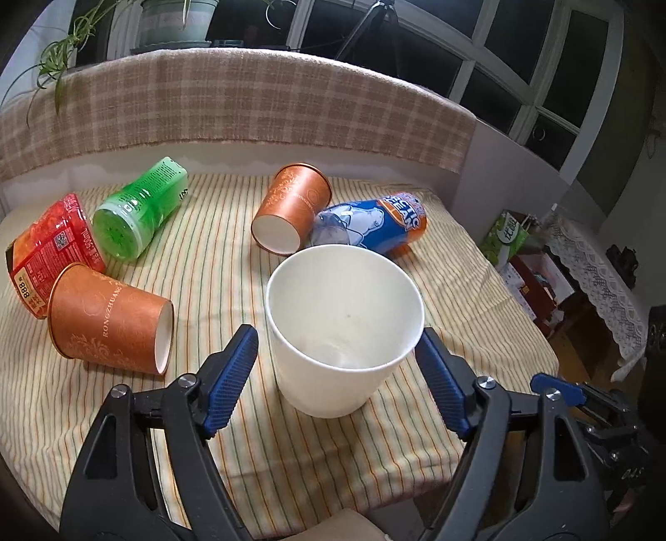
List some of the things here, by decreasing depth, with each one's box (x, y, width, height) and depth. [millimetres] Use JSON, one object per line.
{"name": "green snack bag", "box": [479, 210, 50, 60], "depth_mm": 633}
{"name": "red cardboard box", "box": [501, 256, 56, 80], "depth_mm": 501}
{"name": "blue plastic bottle", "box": [308, 192, 119, 62], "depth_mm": 243}
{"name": "orange paper cup", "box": [251, 164, 81, 91], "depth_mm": 225}
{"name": "white plastic bucket", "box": [266, 245, 158, 173], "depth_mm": 167}
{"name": "green plastic bottle", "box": [92, 157, 96, 104], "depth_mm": 165}

